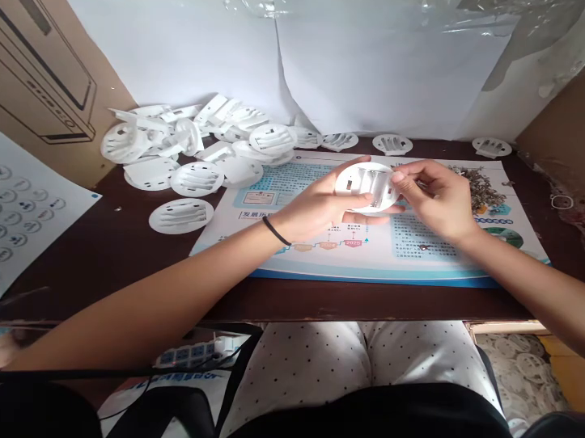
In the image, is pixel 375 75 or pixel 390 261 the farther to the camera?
pixel 375 75

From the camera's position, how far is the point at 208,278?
24.4 centimetres

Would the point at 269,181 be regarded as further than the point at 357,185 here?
Yes

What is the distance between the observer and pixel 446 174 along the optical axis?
22.3 cm

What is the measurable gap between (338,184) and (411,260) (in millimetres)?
144

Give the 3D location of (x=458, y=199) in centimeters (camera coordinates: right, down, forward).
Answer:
(15.8, -2.5, 22.0)

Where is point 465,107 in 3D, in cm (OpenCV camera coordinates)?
(27.5, -24.1, 36.8)

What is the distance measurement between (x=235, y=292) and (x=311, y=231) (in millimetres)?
154

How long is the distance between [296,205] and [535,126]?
45.4 centimetres

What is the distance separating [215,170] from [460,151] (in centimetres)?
40.6

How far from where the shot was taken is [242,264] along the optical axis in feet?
0.84

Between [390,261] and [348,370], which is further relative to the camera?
[348,370]

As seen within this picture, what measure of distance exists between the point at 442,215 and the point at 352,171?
0.11m

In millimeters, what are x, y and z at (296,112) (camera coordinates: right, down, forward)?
(9, -232, 441)

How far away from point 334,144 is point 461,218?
28.2cm

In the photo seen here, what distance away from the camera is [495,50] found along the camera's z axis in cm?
28.8

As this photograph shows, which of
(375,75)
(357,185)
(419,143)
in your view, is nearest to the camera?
(357,185)

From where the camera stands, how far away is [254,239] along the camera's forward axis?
251mm

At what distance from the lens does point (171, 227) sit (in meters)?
0.34

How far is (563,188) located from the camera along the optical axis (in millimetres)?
315

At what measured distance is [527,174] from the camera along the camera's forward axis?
353 mm

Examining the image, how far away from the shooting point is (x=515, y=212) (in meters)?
0.30

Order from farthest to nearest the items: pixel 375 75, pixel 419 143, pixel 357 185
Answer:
pixel 419 143 > pixel 375 75 > pixel 357 185
